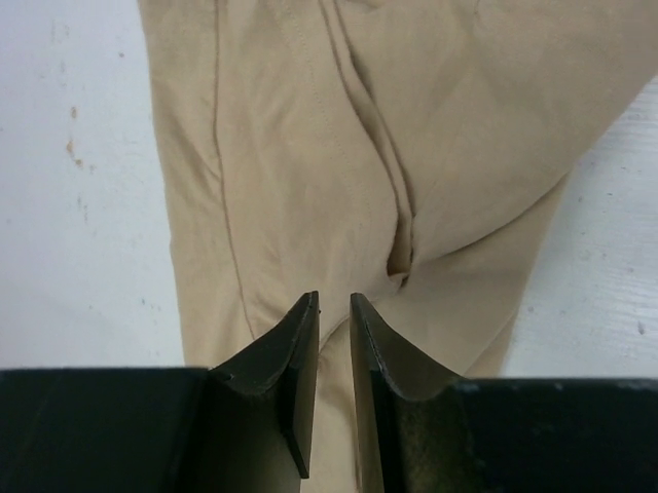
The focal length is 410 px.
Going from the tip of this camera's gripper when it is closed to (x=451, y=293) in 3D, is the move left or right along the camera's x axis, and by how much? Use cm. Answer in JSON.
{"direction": "right", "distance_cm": 5.8}

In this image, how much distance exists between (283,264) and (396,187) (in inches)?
3.21

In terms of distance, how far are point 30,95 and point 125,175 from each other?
0.374 feet

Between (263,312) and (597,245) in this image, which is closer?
(597,245)

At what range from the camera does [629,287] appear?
0.17 m

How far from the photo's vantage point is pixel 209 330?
0.946ft

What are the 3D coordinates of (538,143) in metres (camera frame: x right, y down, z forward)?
(0.078, -0.042, 0.155)

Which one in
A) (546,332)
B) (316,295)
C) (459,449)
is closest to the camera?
(459,449)

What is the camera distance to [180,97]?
0.24 meters

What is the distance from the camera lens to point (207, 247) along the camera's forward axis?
10.23 inches

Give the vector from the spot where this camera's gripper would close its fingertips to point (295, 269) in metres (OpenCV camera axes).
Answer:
(-0.022, -0.008, 0.082)

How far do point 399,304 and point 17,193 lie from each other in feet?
1.20

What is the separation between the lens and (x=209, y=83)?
0.23 m

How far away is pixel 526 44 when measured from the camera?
0.494ft

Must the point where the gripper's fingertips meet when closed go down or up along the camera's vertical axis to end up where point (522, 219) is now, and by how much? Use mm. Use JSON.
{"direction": "up", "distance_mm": 32}

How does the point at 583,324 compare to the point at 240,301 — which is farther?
the point at 240,301

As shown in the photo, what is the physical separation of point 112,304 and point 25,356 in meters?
0.21

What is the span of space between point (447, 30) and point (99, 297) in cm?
34.2

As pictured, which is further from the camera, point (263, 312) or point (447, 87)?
point (263, 312)

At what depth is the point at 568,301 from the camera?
7.23 inches

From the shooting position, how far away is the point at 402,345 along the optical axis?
0.09 metres

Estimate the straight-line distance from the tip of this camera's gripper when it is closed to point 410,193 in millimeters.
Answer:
77

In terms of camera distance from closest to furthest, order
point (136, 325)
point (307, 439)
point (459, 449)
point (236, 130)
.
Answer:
1. point (459, 449)
2. point (307, 439)
3. point (236, 130)
4. point (136, 325)

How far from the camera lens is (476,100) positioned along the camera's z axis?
0.555ft

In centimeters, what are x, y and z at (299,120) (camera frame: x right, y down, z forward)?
(-2.0, -7.0, 21.3)

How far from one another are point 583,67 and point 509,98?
1.02 inches

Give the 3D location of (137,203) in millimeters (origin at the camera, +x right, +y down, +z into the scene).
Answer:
(-147, -36, 294)
